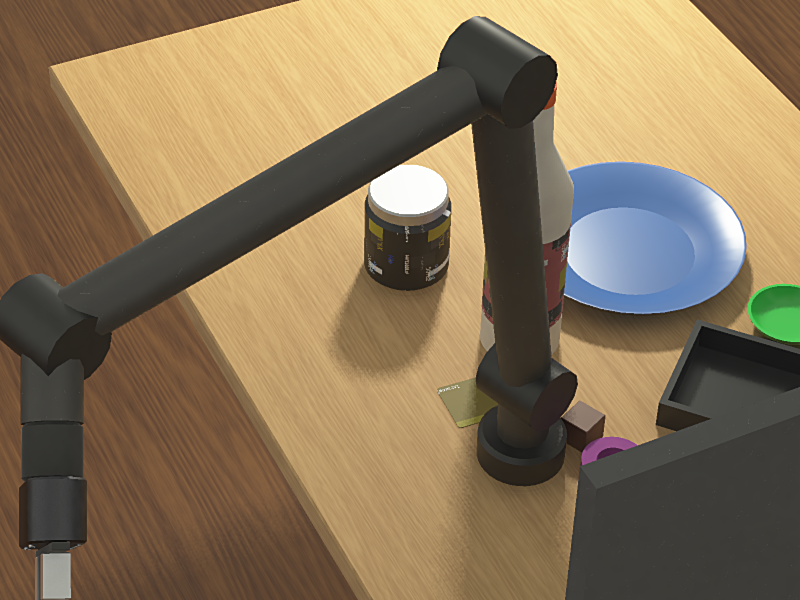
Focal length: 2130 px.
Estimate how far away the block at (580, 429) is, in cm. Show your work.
Actual size ≈ 3.9 cm
Edge pixels: (571, 445), (593, 408)
Apparent size = sqrt((593 - 571)^2 + (445 - 408)^2) = 43 px
Depth = focal length * actual size / apparent size = 2130 * 3.9 / 43 = 193.2 cm
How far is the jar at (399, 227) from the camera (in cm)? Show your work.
Actual size ≈ 8.2 cm
Edge pixels: (364, 227), (450, 227)
Apparent size = 450 - 364 = 86 px
Depth = focal length * actual size / apparent size = 2130 * 8.2 / 86 = 203.1 cm
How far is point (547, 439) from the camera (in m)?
1.886
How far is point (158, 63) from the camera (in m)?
2.335
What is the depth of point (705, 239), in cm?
212.5
